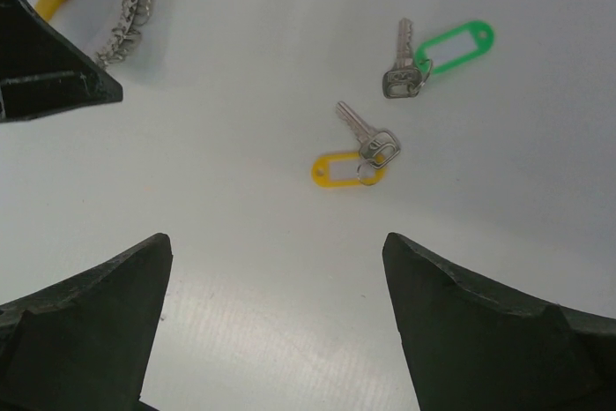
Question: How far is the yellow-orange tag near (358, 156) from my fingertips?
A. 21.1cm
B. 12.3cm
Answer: B

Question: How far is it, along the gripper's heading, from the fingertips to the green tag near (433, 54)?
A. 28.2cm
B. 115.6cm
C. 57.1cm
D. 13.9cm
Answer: D

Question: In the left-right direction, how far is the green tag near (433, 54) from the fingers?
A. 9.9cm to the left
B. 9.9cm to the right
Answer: B

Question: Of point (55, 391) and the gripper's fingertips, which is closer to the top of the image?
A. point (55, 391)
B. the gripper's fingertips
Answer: B

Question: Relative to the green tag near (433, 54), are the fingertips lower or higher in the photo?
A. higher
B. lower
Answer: B

